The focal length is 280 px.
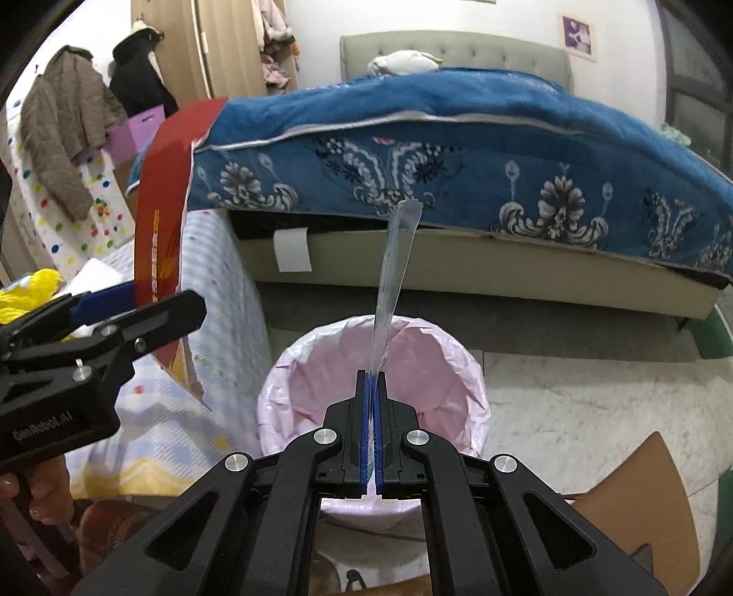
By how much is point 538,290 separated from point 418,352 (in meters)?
0.366

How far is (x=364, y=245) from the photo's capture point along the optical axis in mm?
569

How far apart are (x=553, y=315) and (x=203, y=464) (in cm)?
86.0

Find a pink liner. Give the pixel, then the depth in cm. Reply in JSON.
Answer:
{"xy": [463, 367], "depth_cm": 33.0}

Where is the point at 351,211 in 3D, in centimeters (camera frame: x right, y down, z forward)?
(-3.5, -18.2, 48.9)

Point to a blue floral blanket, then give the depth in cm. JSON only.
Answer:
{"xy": [458, 138], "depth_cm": 34.8}

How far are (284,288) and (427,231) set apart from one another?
0.557 m

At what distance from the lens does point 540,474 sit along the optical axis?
431mm

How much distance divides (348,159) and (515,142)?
0.266m

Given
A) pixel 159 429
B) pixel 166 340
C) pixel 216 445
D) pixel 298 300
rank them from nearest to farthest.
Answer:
pixel 166 340, pixel 159 429, pixel 216 445, pixel 298 300

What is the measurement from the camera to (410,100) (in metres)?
0.326

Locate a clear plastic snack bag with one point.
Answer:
(396,262)

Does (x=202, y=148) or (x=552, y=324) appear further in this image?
(x=552, y=324)

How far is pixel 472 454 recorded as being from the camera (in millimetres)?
254

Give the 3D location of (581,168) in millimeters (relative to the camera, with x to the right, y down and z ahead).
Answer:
(339, -230, 315)

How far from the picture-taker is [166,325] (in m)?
0.088

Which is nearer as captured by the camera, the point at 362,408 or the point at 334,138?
the point at 362,408

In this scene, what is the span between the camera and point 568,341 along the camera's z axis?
0.635m

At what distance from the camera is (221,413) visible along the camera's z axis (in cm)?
22.9

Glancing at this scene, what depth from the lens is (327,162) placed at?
1.377ft
